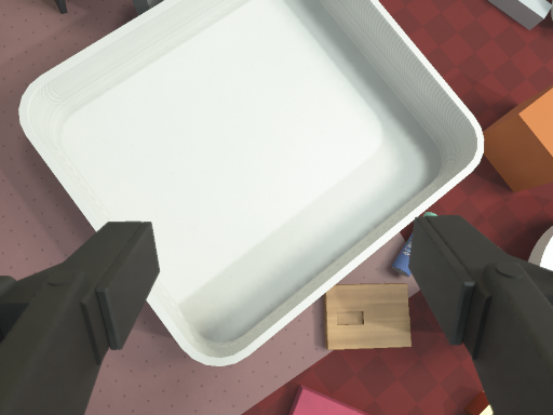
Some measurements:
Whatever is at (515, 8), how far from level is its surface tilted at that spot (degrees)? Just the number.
90
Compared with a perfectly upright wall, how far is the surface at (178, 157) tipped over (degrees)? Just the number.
90
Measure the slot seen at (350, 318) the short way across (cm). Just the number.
1
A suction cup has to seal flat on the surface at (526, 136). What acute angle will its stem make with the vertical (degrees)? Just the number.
90
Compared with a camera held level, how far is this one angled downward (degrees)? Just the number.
80
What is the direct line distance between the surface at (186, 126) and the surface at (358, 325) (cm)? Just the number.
19
